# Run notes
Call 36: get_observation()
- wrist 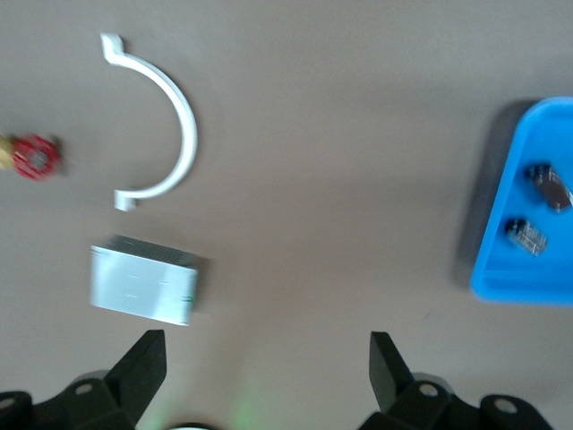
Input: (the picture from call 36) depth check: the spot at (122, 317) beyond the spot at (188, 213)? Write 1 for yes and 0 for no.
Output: 1
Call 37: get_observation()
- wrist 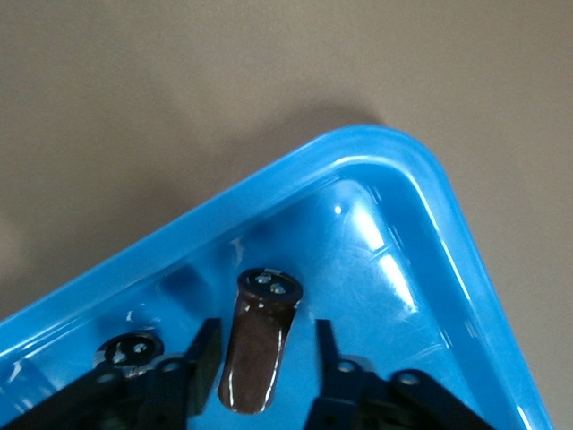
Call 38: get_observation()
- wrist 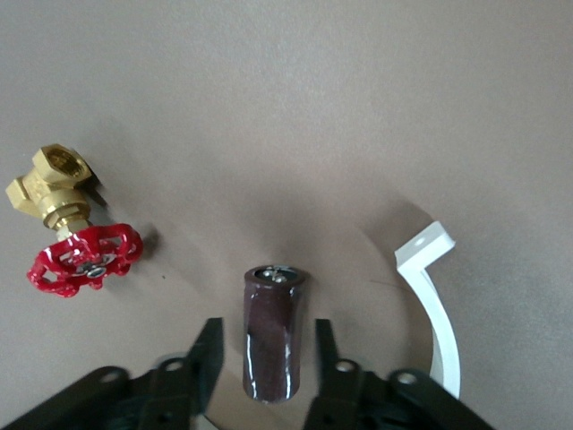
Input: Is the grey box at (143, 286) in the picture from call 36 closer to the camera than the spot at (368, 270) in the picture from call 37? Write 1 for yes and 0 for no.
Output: 0
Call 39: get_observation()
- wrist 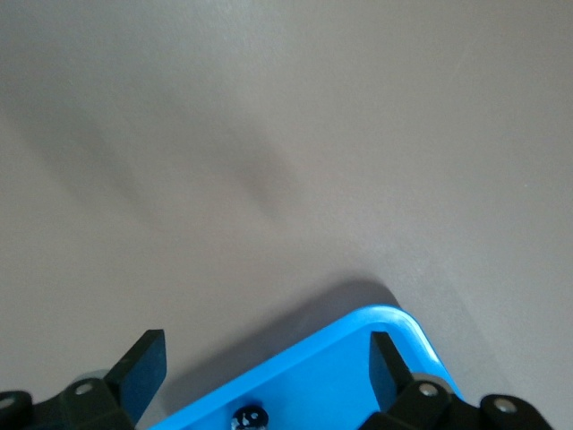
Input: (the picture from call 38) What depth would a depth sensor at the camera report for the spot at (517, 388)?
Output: 17.1 centimetres.
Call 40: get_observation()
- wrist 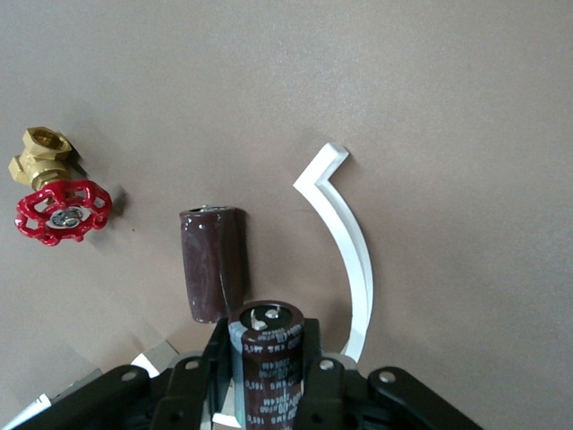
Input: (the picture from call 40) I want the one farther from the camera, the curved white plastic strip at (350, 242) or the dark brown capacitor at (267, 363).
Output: The curved white plastic strip.
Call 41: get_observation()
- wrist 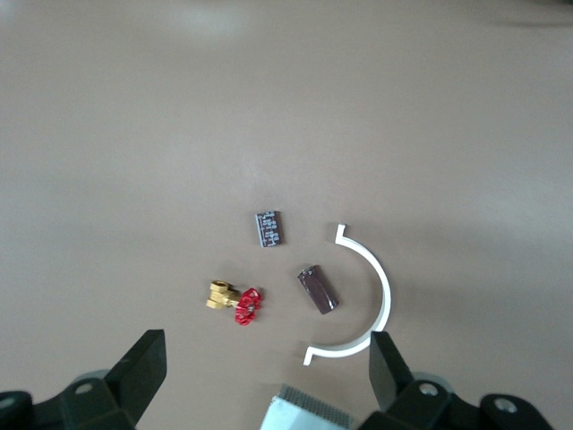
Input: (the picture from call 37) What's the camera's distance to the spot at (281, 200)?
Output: 12.6 centimetres.
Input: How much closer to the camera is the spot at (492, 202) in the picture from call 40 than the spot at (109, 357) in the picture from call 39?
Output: 13.2 centimetres.
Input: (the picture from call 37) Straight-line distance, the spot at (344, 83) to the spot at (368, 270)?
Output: 8.6 centimetres.
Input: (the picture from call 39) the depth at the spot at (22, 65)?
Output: 24.4 centimetres.
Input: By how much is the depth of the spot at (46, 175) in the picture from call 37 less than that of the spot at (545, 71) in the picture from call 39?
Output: 9.8 centimetres.
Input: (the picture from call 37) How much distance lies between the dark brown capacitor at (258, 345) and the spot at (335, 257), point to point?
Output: 5.4 centimetres.
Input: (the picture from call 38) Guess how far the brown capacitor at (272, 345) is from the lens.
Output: 16.1 centimetres.
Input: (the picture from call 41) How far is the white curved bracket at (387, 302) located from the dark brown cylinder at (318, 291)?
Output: 9.1 centimetres.
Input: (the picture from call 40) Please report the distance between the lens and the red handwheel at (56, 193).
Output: 19.3 centimetres.
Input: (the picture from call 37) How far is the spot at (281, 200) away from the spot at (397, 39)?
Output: 8.4 centimetres.
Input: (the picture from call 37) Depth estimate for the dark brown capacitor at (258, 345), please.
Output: 14.4 centimetres.
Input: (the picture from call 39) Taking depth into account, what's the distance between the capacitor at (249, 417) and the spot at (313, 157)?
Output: 21.6 centimetres.
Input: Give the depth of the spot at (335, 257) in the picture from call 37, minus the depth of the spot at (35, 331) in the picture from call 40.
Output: -11.5 centimetres.
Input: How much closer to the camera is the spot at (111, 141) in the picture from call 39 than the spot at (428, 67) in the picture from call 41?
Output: 19.5 centimetres.
